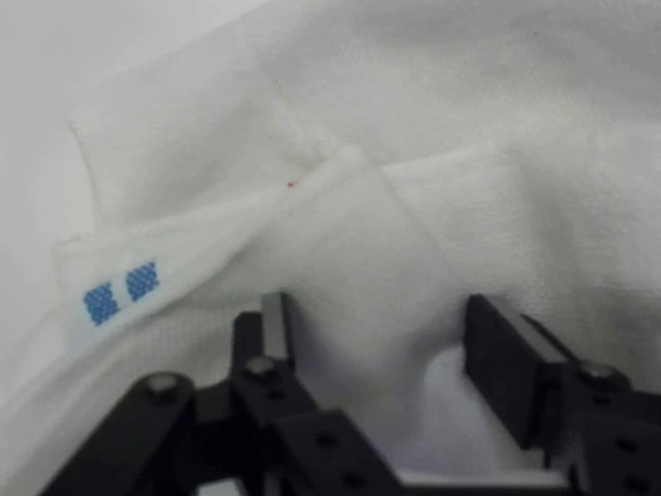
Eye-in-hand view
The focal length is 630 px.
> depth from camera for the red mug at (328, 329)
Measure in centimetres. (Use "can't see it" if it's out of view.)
can't see it
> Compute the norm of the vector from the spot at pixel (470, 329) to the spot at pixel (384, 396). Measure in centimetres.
2.9 cm
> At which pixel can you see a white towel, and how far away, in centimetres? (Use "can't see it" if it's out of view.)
(344, 242), 16.8 cm
